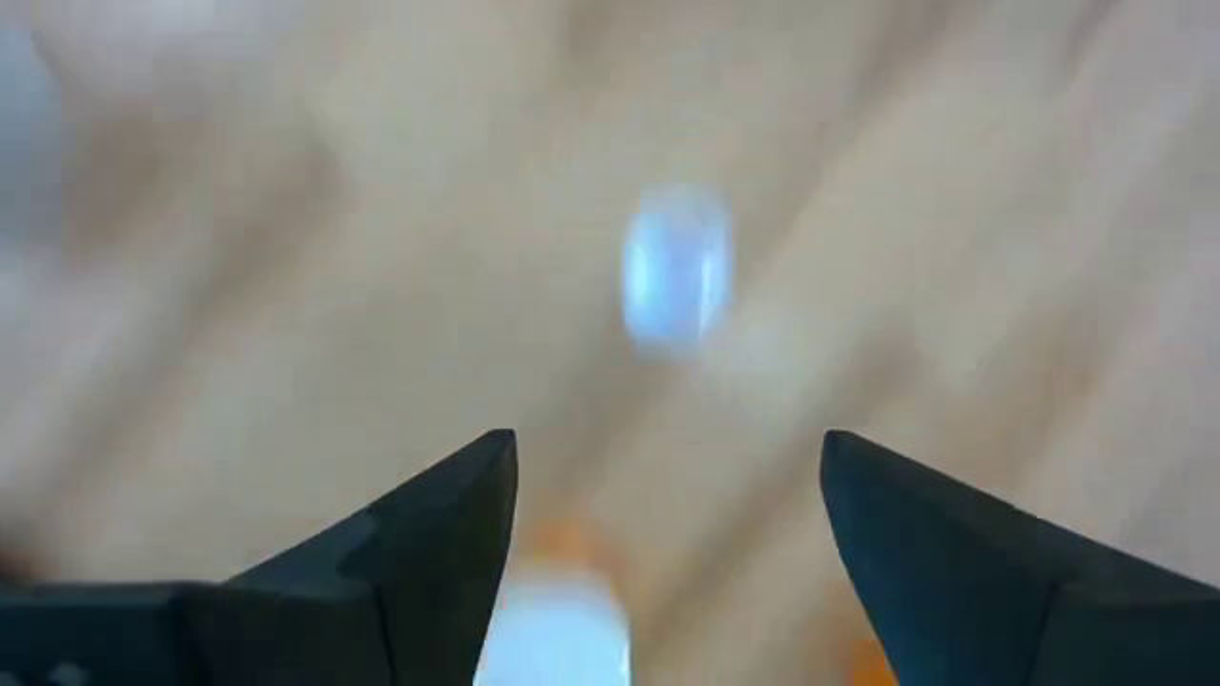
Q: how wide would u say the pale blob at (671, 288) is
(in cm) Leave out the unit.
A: 4.2
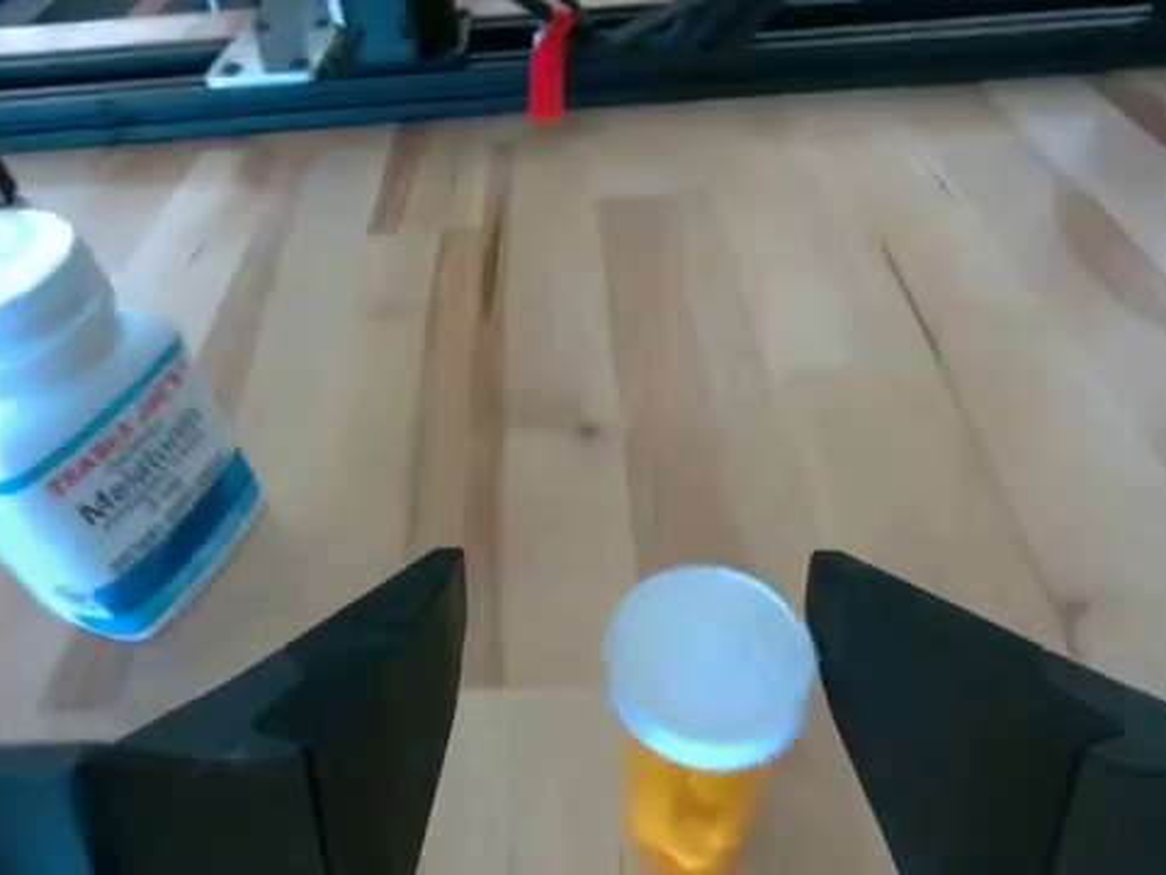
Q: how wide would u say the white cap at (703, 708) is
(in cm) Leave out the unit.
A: 2.5
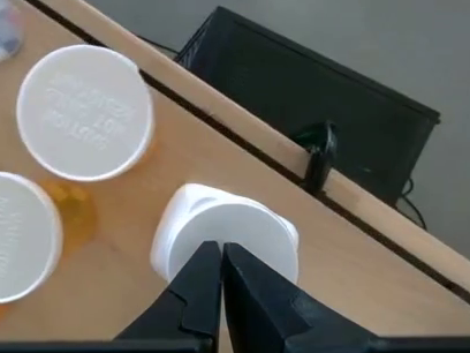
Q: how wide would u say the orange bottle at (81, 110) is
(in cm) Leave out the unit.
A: 4.4
